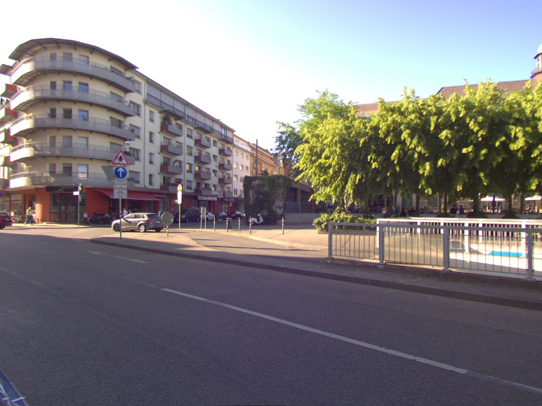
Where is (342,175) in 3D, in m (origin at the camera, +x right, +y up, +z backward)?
(3.95, 1.46, -18.73)

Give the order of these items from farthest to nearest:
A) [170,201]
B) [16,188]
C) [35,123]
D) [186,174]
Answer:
1. [186,174]
2. [170,201]
3. [16,188]
4. [35,123]

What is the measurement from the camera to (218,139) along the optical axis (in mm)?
66424

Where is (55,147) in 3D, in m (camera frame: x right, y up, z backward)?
(-21.37, 5.37, -32.67)

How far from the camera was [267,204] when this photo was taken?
3498 centimetres

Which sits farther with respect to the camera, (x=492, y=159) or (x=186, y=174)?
(x=186, y=174)

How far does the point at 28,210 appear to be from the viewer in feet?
104

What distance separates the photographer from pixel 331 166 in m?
19.6

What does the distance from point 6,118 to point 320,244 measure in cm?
4479

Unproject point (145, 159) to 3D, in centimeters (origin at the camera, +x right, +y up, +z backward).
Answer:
(-1640, 547, -4367)

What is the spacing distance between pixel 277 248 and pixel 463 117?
36.8ft

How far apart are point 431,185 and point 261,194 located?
789 inches

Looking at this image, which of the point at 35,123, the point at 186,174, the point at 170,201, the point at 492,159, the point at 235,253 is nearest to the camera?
the point at 235,253

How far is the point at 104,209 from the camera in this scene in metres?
37.0

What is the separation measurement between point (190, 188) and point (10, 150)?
24694mm

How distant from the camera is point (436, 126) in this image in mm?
17218

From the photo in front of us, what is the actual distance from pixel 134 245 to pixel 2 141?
127ft

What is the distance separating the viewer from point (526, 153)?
15812mm

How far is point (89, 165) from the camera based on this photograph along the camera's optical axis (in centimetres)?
3517

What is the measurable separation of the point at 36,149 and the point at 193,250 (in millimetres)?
30118

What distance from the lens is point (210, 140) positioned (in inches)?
2478

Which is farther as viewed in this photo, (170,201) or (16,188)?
(170,201)

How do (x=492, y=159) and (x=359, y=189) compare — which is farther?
(x=359, y=189)
